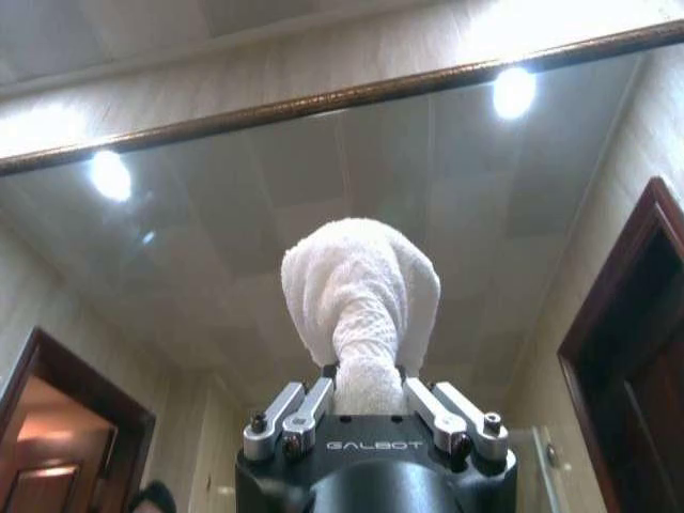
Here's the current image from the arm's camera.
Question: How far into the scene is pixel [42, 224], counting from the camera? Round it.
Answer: 134 cm

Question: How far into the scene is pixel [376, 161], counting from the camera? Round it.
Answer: 114 cm

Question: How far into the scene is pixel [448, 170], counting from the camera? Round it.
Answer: 116 cm

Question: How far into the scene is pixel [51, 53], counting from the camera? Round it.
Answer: 91 cm

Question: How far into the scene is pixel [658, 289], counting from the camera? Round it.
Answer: 107 cm

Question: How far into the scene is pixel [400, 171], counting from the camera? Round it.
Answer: 117 cm

